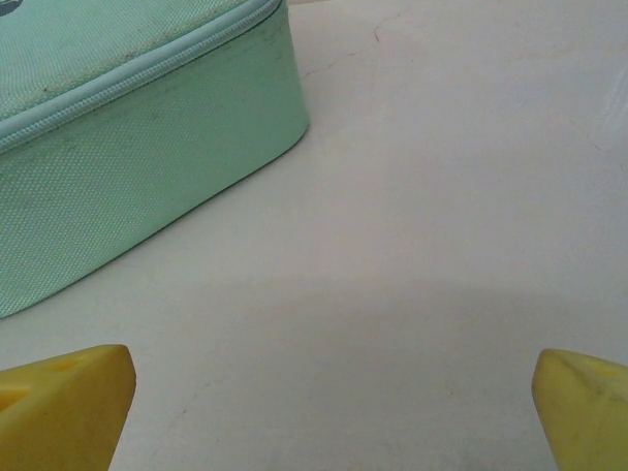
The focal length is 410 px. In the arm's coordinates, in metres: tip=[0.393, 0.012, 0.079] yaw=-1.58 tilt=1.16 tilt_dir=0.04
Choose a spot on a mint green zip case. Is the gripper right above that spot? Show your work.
Mint green zip case: pixel (150, 88)
Going straight down, the gripper lands at: (353, 433)
Offset right in the picture ≈ -0.076 m
Offset up in the picture ≈ 0.114 m
Picture right, in the arm's axes = (cos(yaw), sin(yaw)) = (cos(-1.58), sin(-1.58)) = (-0.009, -1.000)
Picture up, in the arm's axes = (-sin(yaw), cos(yaw)) = (1.000, -0.009)
Move = offset right × picture right + offset up × picture up = -0.076 × (-0.009, -1.000) + 0.114 × (1.000, -0.009) = (0.115, 0.075) m
Target = tip + move = (0.393, 0.012) + (0.115, 0.075) = (0.508, 0.087) m
Distance to move = √(0.115² + 0.075²) = 0.137 m
Lined up (within 0.02 m)? 0.137 ≥ 0.02, so no
